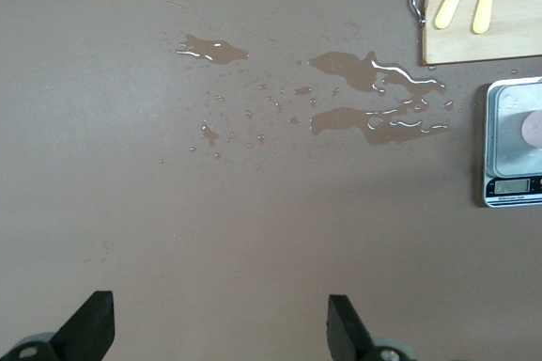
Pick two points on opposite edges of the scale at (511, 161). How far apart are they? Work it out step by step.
Real size: about 20.1 cm
Edges: (512, 80), (512, 205)
Size in pixels = 205 - 80 = 125 px
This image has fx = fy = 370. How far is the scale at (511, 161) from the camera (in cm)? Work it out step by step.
Distance = focal length * real size / size in pixels = 370 * 20.1 / 125 = 59.5 cm
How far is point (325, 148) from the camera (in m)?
0.607
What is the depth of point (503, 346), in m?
0.660
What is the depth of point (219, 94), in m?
0.596
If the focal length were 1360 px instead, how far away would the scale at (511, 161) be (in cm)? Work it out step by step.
Distance = focal length * real size / size in pixels = 1360 * 20.1 / 125 = 218.7 cm
